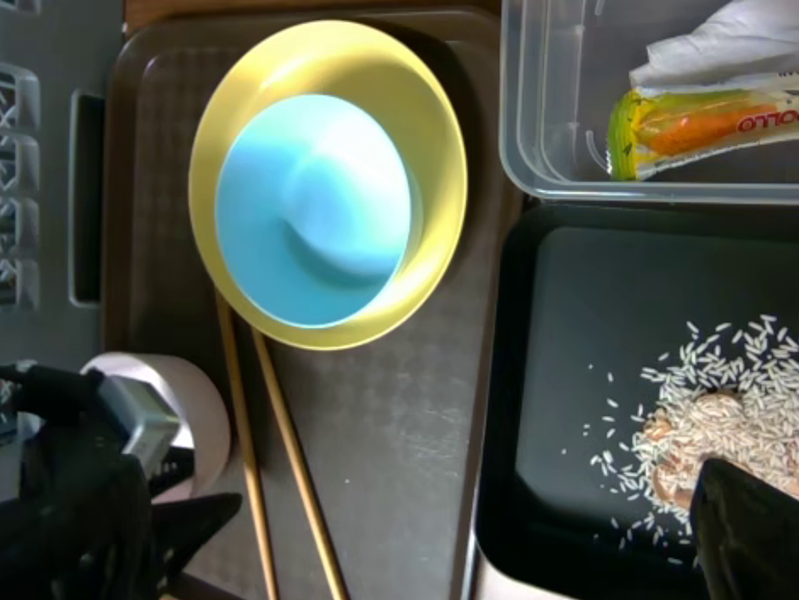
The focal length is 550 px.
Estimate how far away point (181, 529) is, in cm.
29.9
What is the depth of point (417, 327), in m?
0.321
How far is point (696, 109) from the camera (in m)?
0.236
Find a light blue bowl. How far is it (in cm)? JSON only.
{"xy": [313, 192], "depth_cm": 33.5}
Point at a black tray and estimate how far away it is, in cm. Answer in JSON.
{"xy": [616, 272], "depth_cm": 27.6}
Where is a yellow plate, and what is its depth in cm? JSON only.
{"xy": [337, 58], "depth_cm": 31.5}
